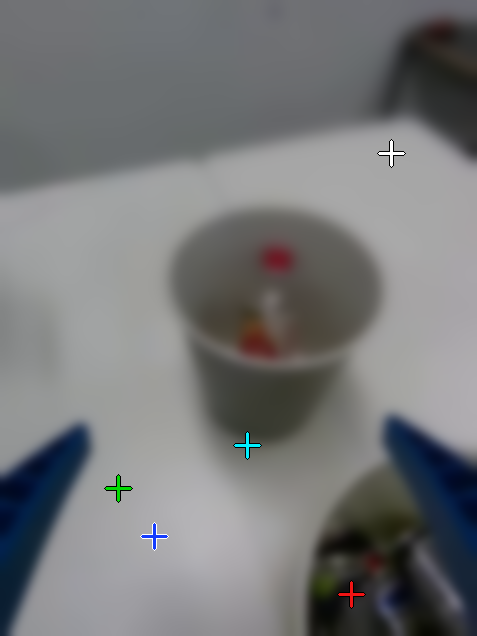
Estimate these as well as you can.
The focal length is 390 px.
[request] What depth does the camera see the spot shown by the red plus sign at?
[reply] 29.1 centimetres from the camera.
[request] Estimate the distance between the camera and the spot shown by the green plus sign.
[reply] Estimated at 45.4 centimetres.
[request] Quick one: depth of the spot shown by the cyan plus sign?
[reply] Somewhere near 49.5 centimetres.
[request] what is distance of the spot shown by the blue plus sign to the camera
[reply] About 42.6 centimetres.
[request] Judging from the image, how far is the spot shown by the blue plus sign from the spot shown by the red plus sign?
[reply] My estimate is 22.4 centimetres.
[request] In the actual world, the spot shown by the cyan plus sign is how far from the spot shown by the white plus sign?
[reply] Roughly 77.7 centimetres in a straight line.
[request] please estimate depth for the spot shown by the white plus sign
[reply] The camera is 91.3 centimetres from the spot shown by the white plus sign.
